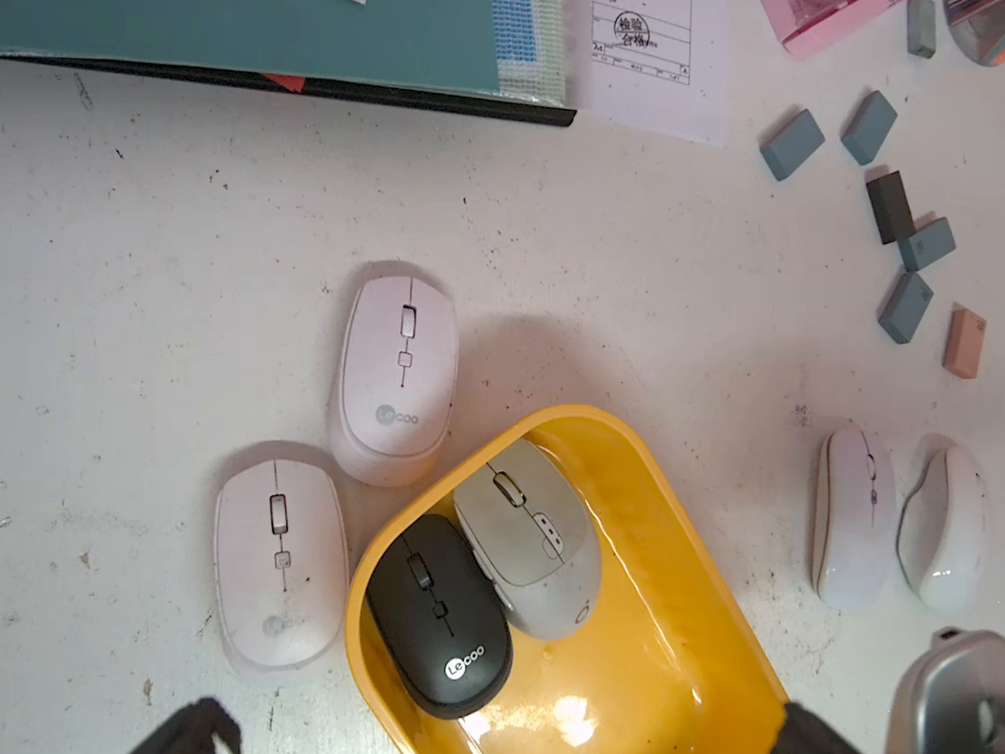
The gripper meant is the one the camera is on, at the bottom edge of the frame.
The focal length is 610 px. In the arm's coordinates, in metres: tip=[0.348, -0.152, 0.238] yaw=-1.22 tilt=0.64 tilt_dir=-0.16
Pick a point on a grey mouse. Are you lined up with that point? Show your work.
Grey mouse: pixel (527, 540)
Where the gripper would land if lowered vertically: (343, 552)
Gap right in the picture: about 0.086 m
Gap up in the picture: about 0.004 m
Picture right, in the arm's axes = (cos(yaw), sin(yaw)) = (cos(-1.22), sin(-1.22)) = (0.344, -0.939)
Picture up, in the arm's axes = (-sin(yaw), cos(yaw)) = (0.939, 0.344)
Move = gap right * picture right + gap up * picture up = 0.086 * (0.344, -0.939) + 0.004 * (0.939, 0.344) = (0.033, -0.079) m
Target = tip + move = (0.348, -0.152) + (0.033, -0.079) = (0.381, -0.231) m
Distance to move = sqrt(0.033^2 + (-0.079)^2) = 0.086 m
Lined up (within 0.02 m)? 0.086 >= 0.02, so no
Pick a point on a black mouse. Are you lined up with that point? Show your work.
Black mouse: pixel (437, 621)
Where the gripper would land if lowered vertically: (343, 552)
Gap right in the picture: about 0.045 m
Gap up in the picture: about -0.034 m
Picture right, in the arm's axes = (cos(yaw), sin(yaw)) = (cos(-1.22), sin(-1.22)) = (0.344, -0.939)
Picture up, in the arm's axes = (-sin(yaw), cos(yaw)) = (0.939, 0.344)
Move = gap right * picture right + gap up * picture up = 0.045 * (0.344, -0.939) + (-0.034) * (0.939, 0.344) = (-0.016, -0.054) m
Target = tip + move = (0.348, -0.152) + (-0.016, -0.054) = (0.332, -0.206) m
Distance to move = sqrt((-0.016)^2 + (-0.054)^2) = 0.056 m
Lined up (within 0.02 m)? 0.056 >= 0.02, so no
